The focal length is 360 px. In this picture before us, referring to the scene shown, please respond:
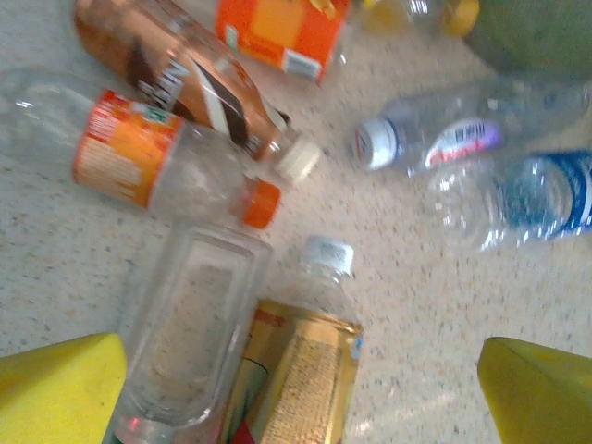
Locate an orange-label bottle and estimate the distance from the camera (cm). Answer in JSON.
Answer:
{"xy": [158, 166], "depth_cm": 19.2}

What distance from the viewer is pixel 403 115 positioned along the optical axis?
238 mm

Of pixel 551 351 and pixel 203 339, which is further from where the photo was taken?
pixel 203 339

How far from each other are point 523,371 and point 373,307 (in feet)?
0.598

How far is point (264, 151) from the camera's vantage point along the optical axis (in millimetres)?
230

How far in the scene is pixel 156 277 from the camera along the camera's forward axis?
184 mm

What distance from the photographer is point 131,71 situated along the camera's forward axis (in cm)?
20.3

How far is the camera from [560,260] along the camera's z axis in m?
0.298

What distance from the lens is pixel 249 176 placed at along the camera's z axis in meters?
0.256

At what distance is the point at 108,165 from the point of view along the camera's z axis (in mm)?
188

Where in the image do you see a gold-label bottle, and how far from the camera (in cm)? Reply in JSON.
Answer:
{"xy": [301, 371], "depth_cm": 17.5}

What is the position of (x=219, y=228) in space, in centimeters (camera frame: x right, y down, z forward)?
(-4.0, 0.3, 18.7)

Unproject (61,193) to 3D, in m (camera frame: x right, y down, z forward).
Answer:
(-0.148, -0.017, 0.225)

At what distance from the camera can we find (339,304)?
25.1cm

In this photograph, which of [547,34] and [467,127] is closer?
[467,127]

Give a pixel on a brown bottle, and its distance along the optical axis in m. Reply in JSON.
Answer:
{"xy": [177, 65], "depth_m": 0.199}

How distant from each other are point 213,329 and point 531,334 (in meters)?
0.250

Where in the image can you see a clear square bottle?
(195, 324)

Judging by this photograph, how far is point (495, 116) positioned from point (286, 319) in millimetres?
198

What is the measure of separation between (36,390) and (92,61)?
24.5 centimetres

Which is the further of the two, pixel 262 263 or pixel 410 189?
pixel 410 189
